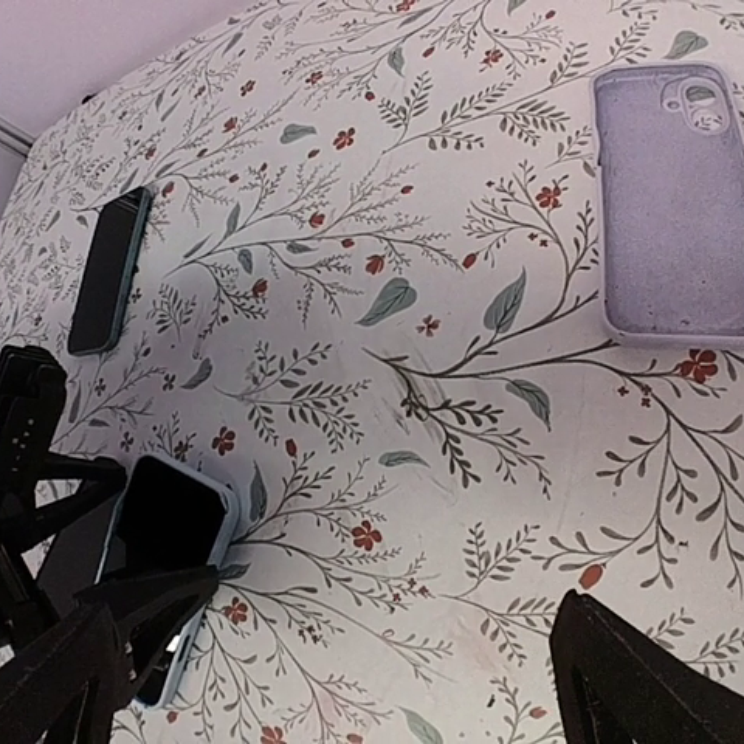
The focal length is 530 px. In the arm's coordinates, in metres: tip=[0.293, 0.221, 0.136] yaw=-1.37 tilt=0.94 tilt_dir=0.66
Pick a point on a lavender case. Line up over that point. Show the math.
Lavender case: pixel (681, 220)
Going straight down, the gripper lands at: (497, 590)
Error right in the picture: about 0.107 m
Error up in the picture: about 0.140 m
Picture right, in the arm's axes = (cos(yaw), sin(yaw)) = (cos(-1.37), sin(-1.37)) = (0.199, -0.980)
Picture up, in the arm's axes = (-sin(yaw), cos(yaw)) = (0.980, 0.199)
Move = error right * picture right + error up * picture up = 0.107 * (0.199, -0.980) + 0.140 * (0.980, 0.199) = (0.158, -0.077) m
Goal = tip + move = (0.293, 0.221) + (0.158, -0.077) = (0.451, 0.144) m
Length of the move = sqrt(0.158^2 + (-0.077)^2) = 0.176 m
Already lined up (within 0.02 m)? 0.176 >= 0.02, so no
